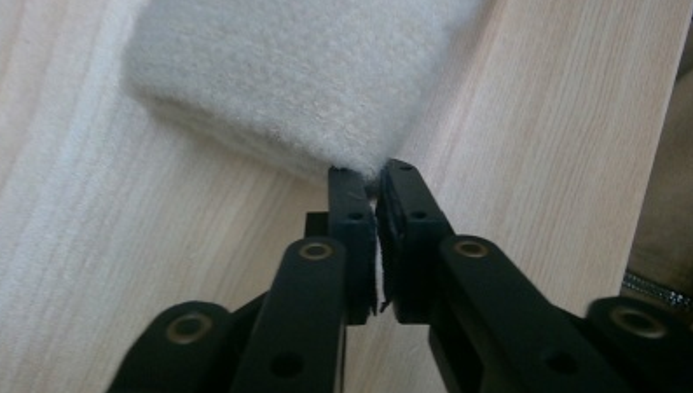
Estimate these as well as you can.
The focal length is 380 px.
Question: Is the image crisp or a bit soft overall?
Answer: A bit soft

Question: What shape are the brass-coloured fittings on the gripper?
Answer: Round, ring-like

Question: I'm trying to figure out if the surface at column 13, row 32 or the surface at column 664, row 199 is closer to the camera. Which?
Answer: The surface at column 13, row 32.

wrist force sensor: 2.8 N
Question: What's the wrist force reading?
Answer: 2.8 N

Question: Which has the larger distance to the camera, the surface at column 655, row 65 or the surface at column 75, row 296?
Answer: The surface at column 655, row 65.

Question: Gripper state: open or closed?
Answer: Nearly closed

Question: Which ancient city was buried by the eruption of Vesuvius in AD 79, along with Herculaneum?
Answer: Pompeii

